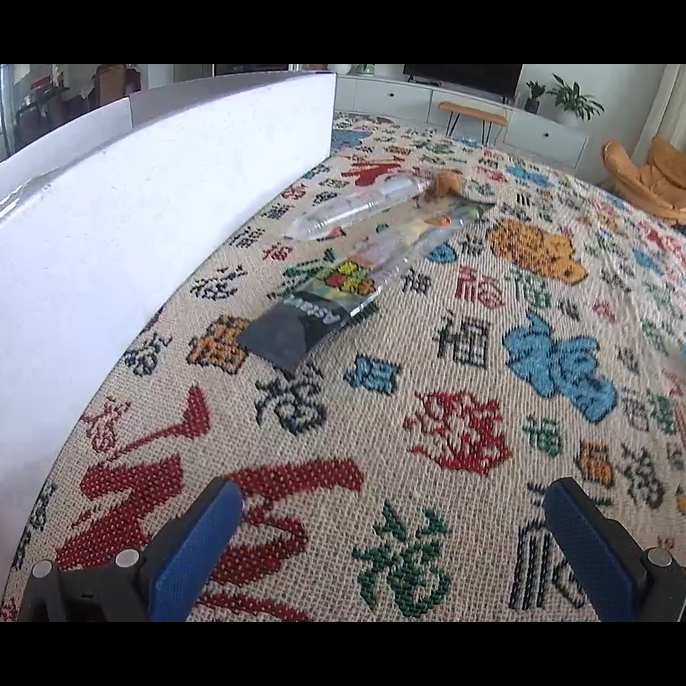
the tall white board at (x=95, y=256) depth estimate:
14.1 cm
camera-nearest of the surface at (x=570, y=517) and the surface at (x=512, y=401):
The surface at (x=570, y=517)
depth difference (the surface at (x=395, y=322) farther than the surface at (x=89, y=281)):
4.8 cm
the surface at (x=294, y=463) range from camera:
13.4 cm
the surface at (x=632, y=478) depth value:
12.4 cm
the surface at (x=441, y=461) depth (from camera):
13.5 cm
